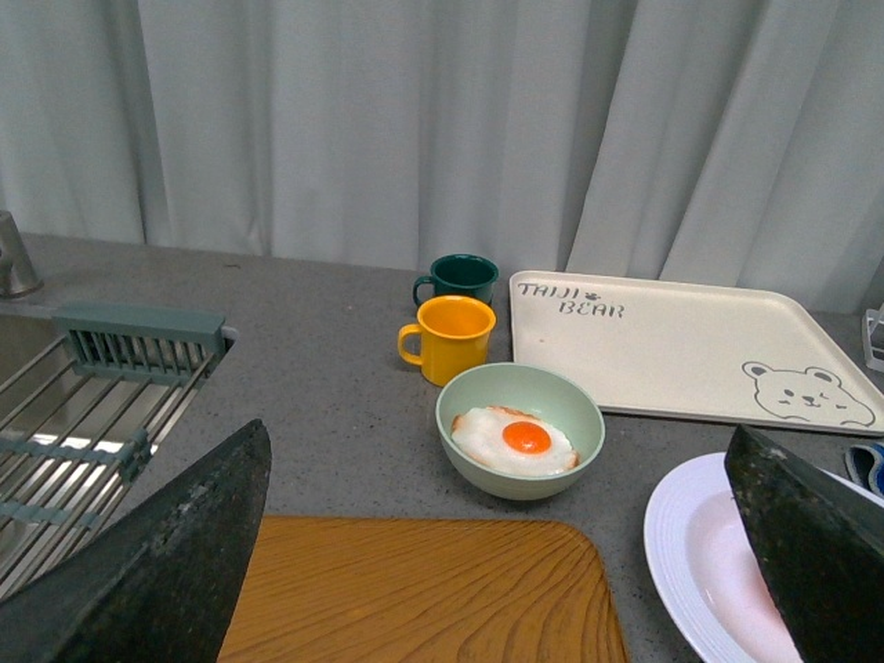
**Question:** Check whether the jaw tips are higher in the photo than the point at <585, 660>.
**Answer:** yes

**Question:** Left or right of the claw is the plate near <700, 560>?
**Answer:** right

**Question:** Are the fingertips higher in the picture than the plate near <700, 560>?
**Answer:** yes

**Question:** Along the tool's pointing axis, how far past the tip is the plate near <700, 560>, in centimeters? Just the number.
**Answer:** 18

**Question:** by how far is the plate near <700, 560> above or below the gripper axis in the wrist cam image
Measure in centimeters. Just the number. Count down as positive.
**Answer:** 26

